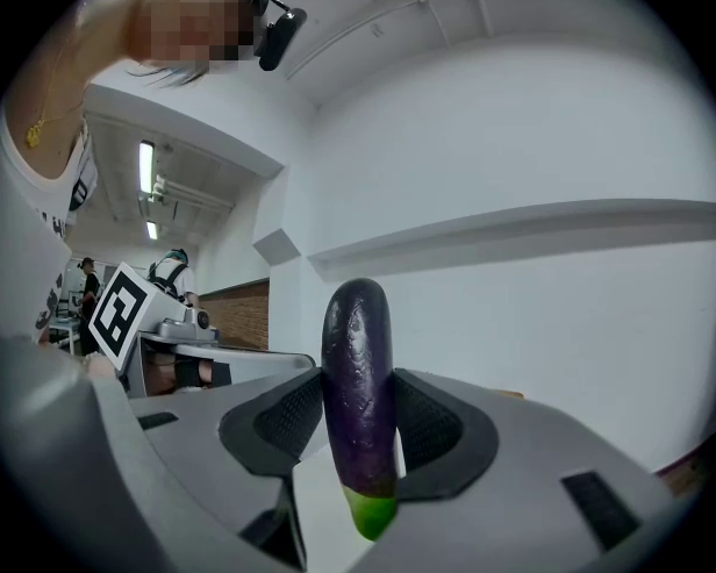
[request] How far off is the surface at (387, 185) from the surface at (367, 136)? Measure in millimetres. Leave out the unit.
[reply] 482
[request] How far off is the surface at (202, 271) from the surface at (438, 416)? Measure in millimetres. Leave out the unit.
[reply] 5656
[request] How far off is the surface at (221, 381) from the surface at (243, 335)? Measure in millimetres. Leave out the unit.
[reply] 2543
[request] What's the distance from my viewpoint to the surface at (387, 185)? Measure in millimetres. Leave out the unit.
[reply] 817
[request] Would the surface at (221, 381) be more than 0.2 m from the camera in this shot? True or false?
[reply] false
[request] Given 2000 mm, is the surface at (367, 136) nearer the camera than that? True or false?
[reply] true
